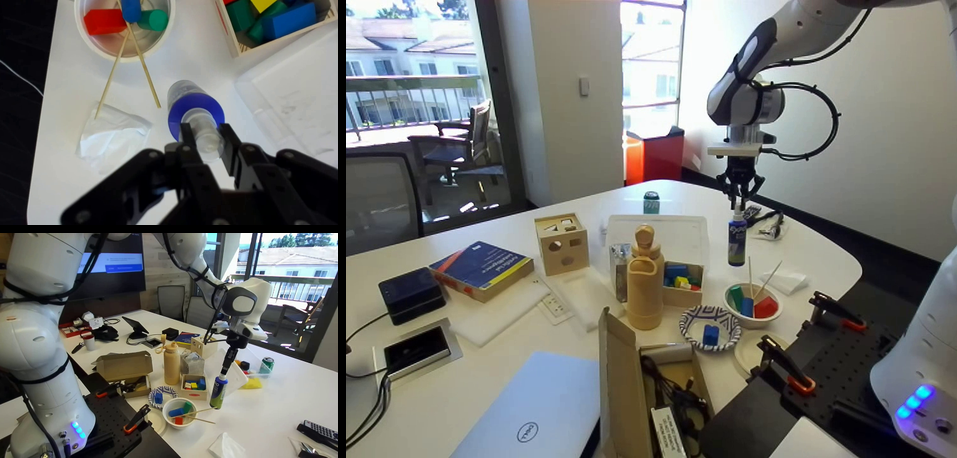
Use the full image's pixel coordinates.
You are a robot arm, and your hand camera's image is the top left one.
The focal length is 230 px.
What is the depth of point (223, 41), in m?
0.377
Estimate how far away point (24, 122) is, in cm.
130.9
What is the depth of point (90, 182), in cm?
45.6
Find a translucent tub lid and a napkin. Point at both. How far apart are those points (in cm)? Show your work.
Translucent tub lid: pixel (311, 93), depth ≈ 36.4 cm
Napkin: pixel (114, 140), depth ≈ 41.3 cm
Gap in the image plane ≈ 33.2 cm
Depth gap = 41.3 - 36.4 = 4.9 cm
Total distance = √(gap in the image plane² + depth gap²) = √(33.2² + 4.9²) = 33.6 cm
